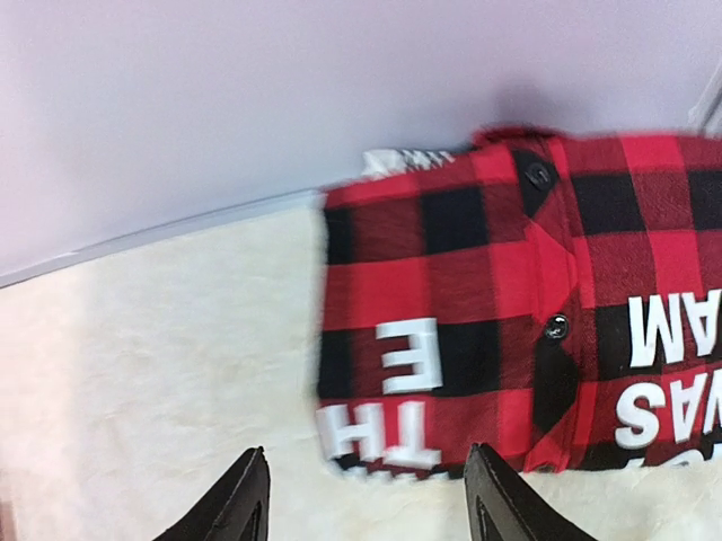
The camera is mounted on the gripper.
Query: ok so the plaid shirt located at <508, 327> and point <379, 187>, which one is further away from the camera in this shot
Result: Probably point <379, 187>.
Query: How far does the camera sit from point <474, 198> (metres)?
Result: 0.202 m from the camera.
